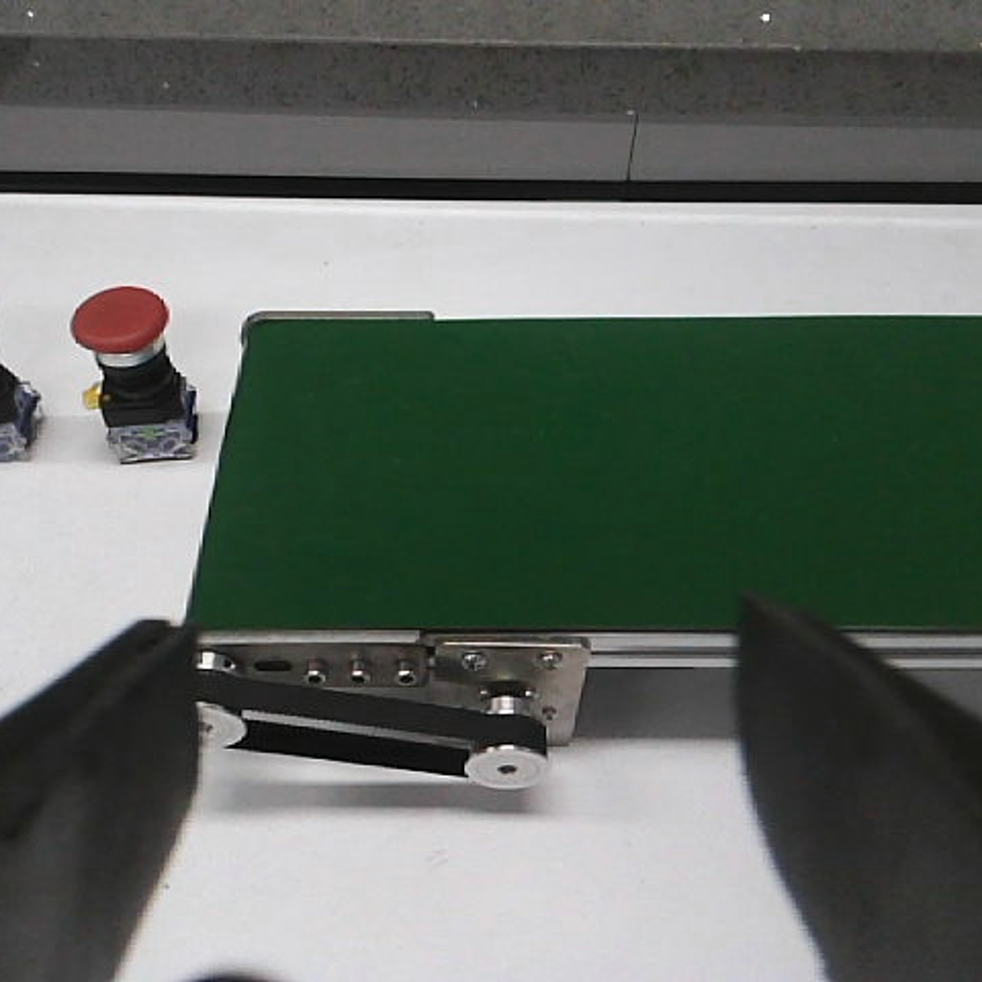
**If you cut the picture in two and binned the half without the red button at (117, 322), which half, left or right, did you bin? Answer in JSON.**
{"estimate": "right"}

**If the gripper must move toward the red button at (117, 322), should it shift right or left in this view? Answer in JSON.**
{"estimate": "left"}

